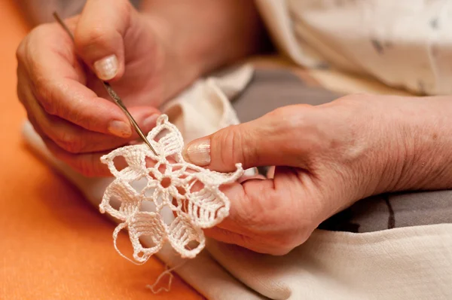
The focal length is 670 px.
What's the z-distance of the metal crochet hook from the camera?
A. 0.16 m
B. 0.35 m
C. 0.08 m
D. 0.76 m
B.

